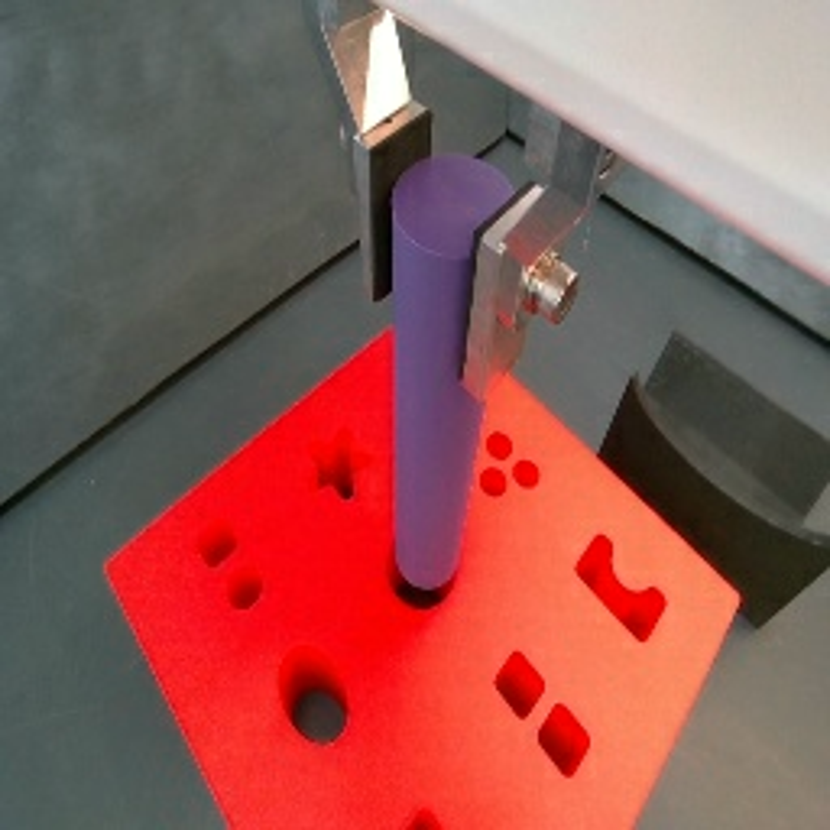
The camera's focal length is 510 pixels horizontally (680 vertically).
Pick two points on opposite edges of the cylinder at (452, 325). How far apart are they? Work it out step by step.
Real span: about 14.7 cm
Edges: (452, 157), (452, 575)
Span in the image = 575 - 157 = 418 px
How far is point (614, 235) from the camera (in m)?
0.488
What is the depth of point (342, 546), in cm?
26.2
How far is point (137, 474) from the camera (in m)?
0.335
